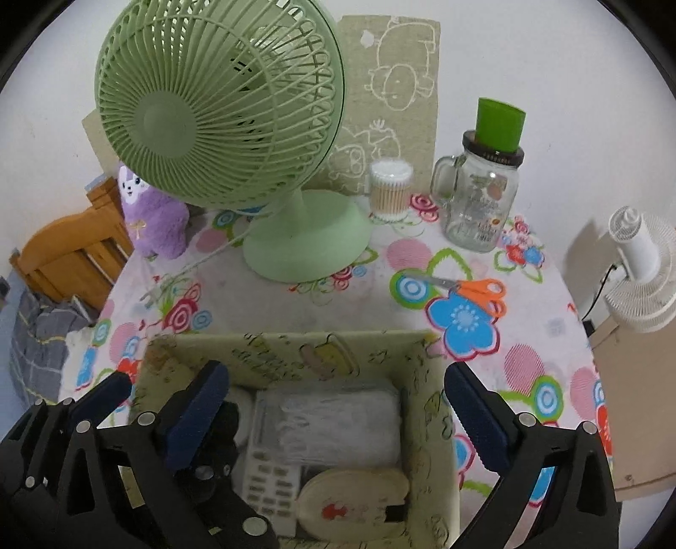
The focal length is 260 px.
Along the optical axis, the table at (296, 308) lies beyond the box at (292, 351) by 12.7 cm.
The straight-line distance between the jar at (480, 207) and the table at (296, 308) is 23.6 cm.
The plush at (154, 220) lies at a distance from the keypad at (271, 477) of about 36.1 cm.
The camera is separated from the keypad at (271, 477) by 15.3 cm.
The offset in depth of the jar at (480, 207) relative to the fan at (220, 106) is 14.2 cm.
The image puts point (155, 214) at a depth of 30.5 cm.
